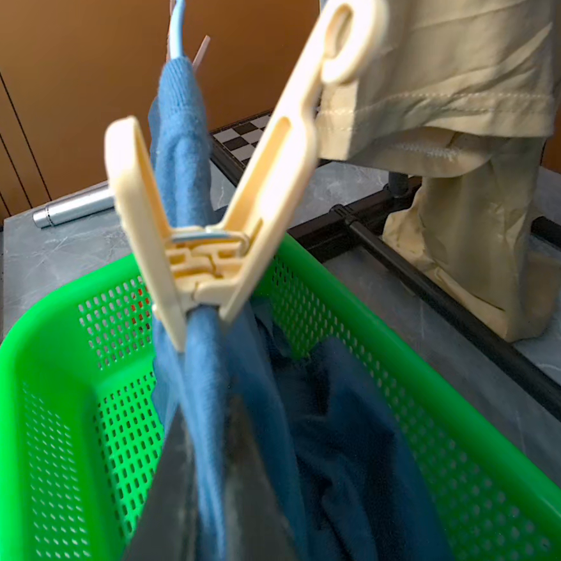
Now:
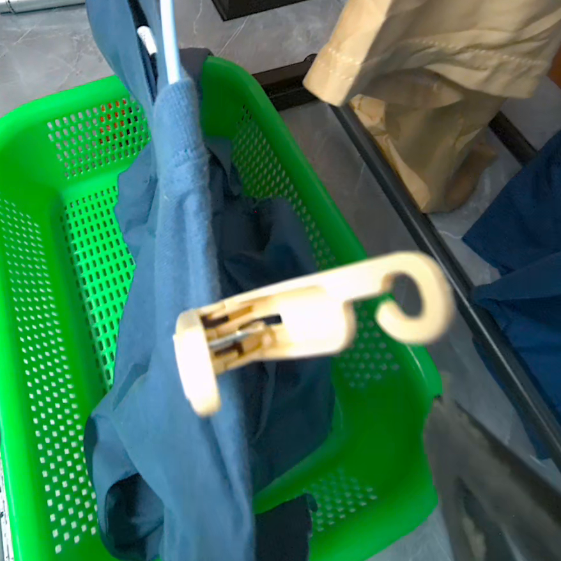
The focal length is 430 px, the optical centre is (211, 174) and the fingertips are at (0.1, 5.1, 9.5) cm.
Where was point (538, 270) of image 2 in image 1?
out of view
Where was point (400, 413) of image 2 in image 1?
out of view
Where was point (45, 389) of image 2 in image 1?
out of view
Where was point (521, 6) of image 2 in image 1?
[491, 39]
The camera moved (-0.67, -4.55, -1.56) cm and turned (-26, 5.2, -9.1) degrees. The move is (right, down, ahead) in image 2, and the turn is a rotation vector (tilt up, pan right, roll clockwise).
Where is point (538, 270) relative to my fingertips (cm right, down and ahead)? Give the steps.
In image 1: out of view, so can't triangulate
Depth ≈ 26.6 cm
Right of the camera ≈ 20.3 cm
Down from the camera ≈ 5.6 cm
Offset = (right, down, depth) - fingertips = (20.3, 5.6, 26.6) - (0.1, 5.1, 9.5) = (20.2, 0.5, 17.1) cm
Between the fingers? no
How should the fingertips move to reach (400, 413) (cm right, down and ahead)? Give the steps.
In image 1: out of view, so can't triangulate
Depth ≈ 28.7 cm
Right of the camera ≈ 12.7 cm
Down from the camera ≈ 14.9 cm
Offset = (right, down, depth) - fingertips = (12.7, 14.9, 28.7) - (0.1, 5.1, 9.5) = (12.6, 9.8, 19.2) cm
Between the fingers? no
